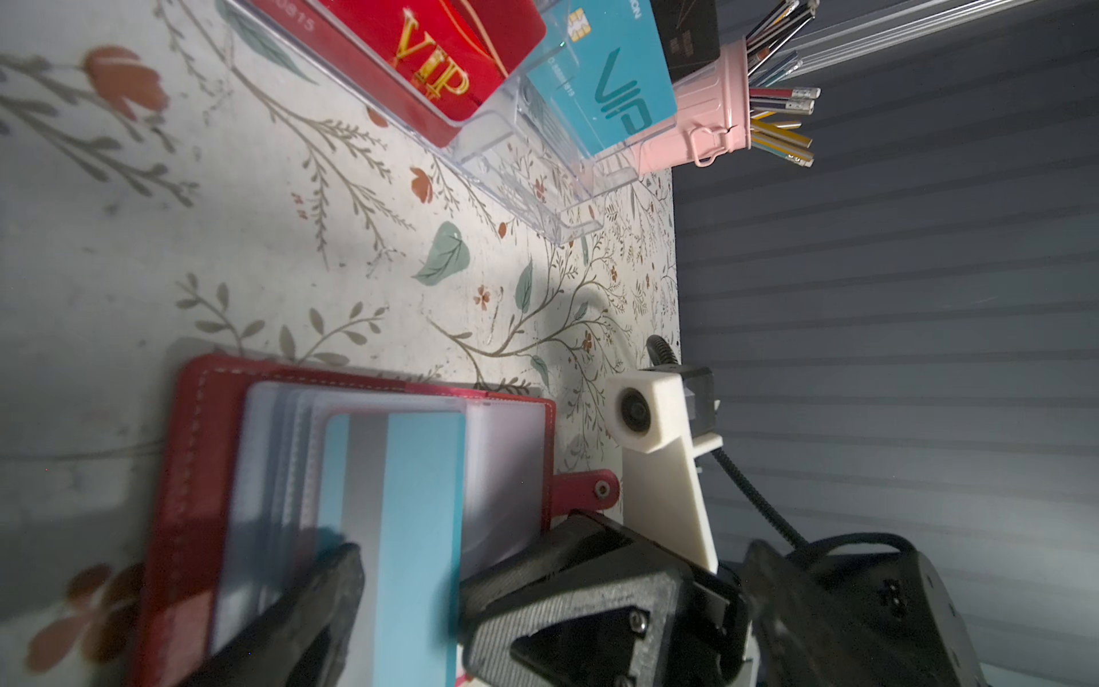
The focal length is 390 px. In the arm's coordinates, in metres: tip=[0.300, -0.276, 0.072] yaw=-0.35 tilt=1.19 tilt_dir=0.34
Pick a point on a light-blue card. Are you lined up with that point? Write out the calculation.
Light-blue card: pixel (416, 505)
Spot straight below the gripper: (406, 540)
Gap right in the picture ~ 0.003 m
Gap up in the picture ~ 0.009 m
Picture right, in the arm's axes = (cos(yaw), sin(yaw)) = (cos(-0.35), sin(-0.35)) = (0.939, -0.343)
Picture up, in the arm's axes = (-sin(yaw), cos(yaw)) = (0.343, 0.939)
Move = gap right * picture right + gap up * picture up = 0.003 * (0.939, -0.343) + 0.009 * (0.343, 0.939) = (0.006, 0.007) m
New position = tip + move = (0.300, -0.276) + (0.006, 0.007) = (0.306, -0.269) m
Distance to move = sqrt(0.006**2 + 0.007**2) = 0.009 m
Lined up (within 0.02 m)? 0.009 < 0.02, so yes
